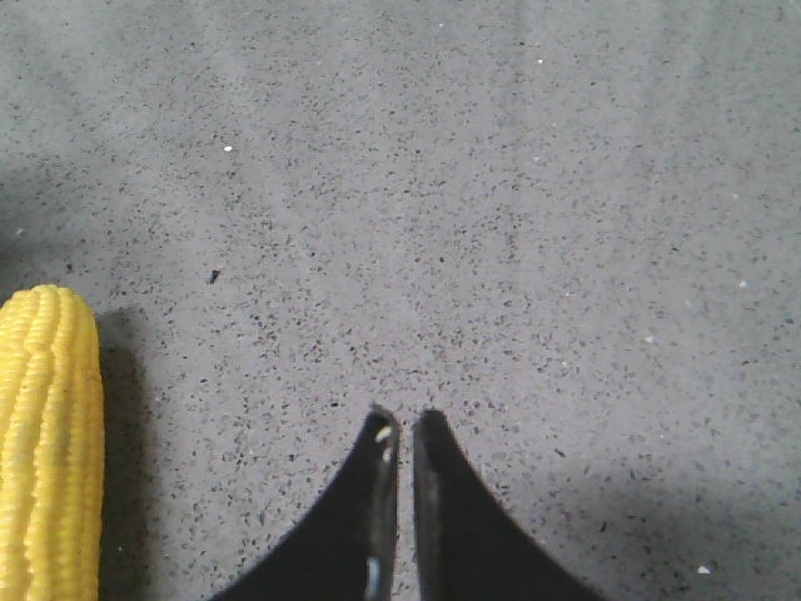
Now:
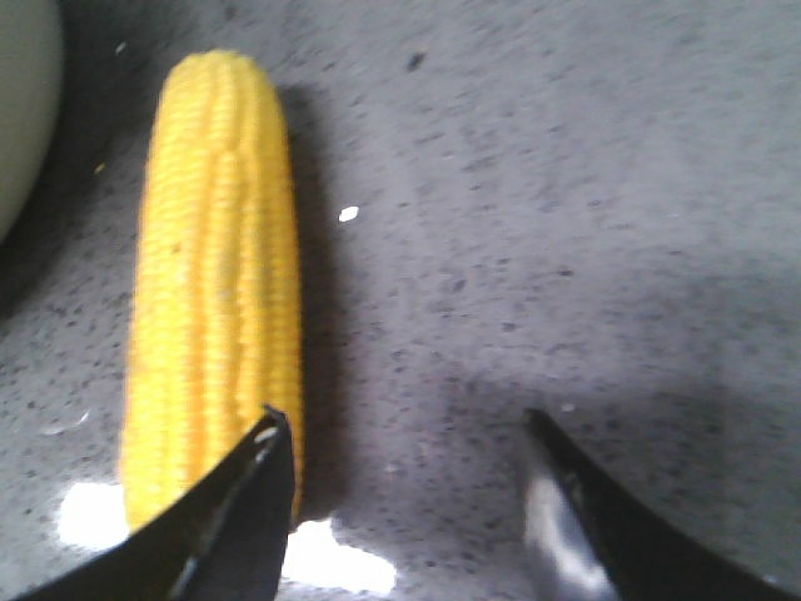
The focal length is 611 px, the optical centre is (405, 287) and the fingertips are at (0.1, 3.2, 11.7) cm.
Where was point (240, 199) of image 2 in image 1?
[44, 385]
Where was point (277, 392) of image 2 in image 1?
[64, 537]
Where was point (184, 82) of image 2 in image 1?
[10, 308]
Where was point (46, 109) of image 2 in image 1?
out of view
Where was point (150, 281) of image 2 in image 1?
out of view
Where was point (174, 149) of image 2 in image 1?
out of view
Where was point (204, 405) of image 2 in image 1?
out of view
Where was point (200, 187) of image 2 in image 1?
[12, 379]
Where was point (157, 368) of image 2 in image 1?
out of view
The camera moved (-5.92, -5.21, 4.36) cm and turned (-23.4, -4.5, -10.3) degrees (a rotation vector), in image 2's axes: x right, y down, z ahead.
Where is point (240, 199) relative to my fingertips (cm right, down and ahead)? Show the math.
Same point in image 1: (44, 385)
Lens distortion: small
Without the rotation = (44, 385) rotated by (23.4, 4.5, 10.3) degrees = (105, 71)
Parallax in x = 105 - 240 = -135 px
Pixels from centre = 105 - 405 = -300 px
Depth = (focal length × move right - pixels from centre × move ahead) / parallax = (611 × (-5.92) - (-300) × 4.36) / (-135) = (-3617.12 - (-1308)) / (-135) = -2309.12 / (-135) = 17.1 cm
Right of the camera = (x - centre x) × depth / focal length = (240 - 405) × 17.1 / 611 = -4.6 cm
Down from the camera = (y - centre y) × depth / focal length = (199 - 287) × 17.1 / 611 = -2.5 cm
Offset = (right, down, depth) - fingertips = (-4.6, -2.5, 17.1) - (0.1, 3.2, 11.7) = (-4.7, -5.7, 5.4) cm
Between the fingers? no
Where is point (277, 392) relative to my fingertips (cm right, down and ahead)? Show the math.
Same point in image 1: (64, 537)
Lens distortion: small
Without the rotation = (64, 537) rotated by (23.4, 4.5, 10.3) degrees = (128, 218)
Parallax in y = 218 - 392 = -174 px
Pixels from centre = 218 - 287 = -69 px
Depth = (focal length × move down - pixels from centre × move ahead) / parallax = (611 × (-5.21) - (-69) × 4.36) / (-174) = (-3183.31 - (-300.84)) / (-174) = -2882.47 / (-174) = 16.6 cm
Right of the camera = (x - centre x) × depth / focal length = (277 - 405) × 16.6 / 611 = -3.5 cm
Down from the camera = (y - centre y) × depth / focal length = (392 - 287) × 16.6 / 611 = 2.9 cm
Offset = (right, down, depth) - fingertips = (-3.5, 2.9, 16.6) - (0.1, 3.2, 11.7) = (-3.6, -0.3, 4.9) cm
Between the fingers? no
